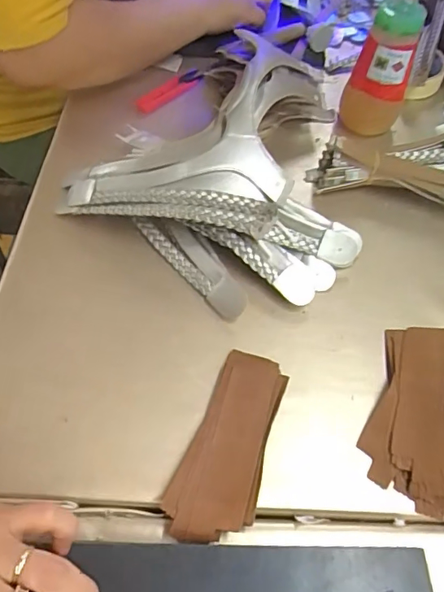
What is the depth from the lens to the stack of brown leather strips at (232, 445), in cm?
33.6
